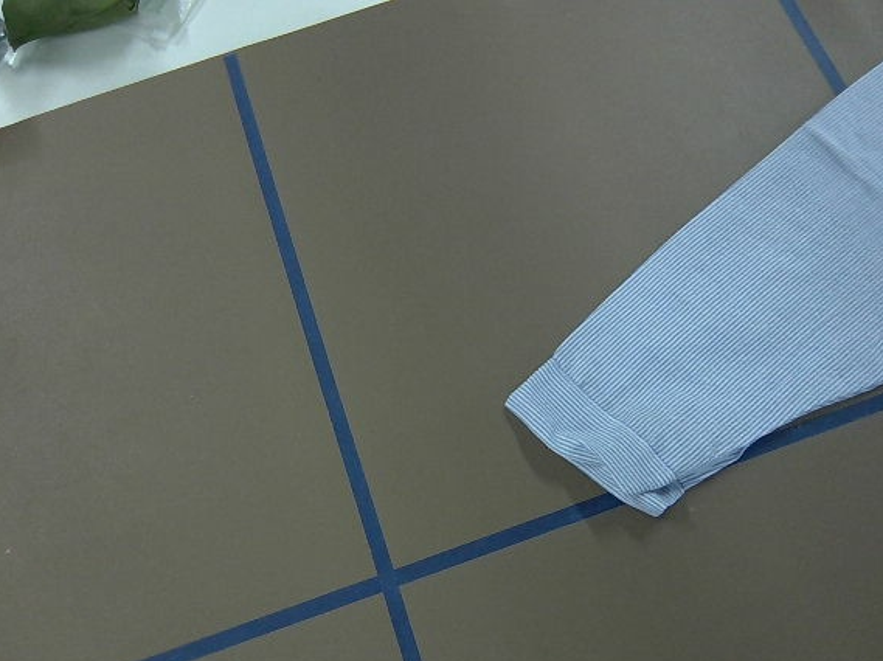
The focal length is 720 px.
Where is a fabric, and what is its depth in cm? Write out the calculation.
Position in the image: (807, 289)
Opposite edges: (723, 196), (882, 383)
Size in the image = sqrt((882 - 723)**2 + (383 - 196)**2) = 245 px
Real size ~ 15.6 cm
Distance = focal length * real size / size in the image = 720 * 15.6 / 245 = 45.8 cm
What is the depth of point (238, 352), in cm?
47.3
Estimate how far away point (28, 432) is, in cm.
46.5
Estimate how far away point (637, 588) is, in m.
0.423
